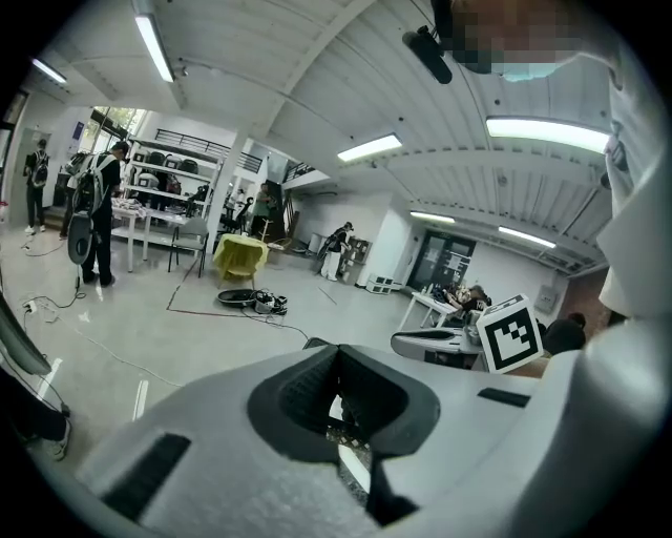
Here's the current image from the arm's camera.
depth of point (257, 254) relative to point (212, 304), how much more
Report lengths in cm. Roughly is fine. 46
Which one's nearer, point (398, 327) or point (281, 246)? point (398, 327)
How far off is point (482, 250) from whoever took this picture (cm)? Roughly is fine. 376
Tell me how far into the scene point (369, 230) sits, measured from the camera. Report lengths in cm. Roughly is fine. 422
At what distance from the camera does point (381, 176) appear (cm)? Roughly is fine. 320
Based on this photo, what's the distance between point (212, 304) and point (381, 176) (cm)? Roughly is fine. 384
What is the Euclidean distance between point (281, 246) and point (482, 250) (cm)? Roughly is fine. 564
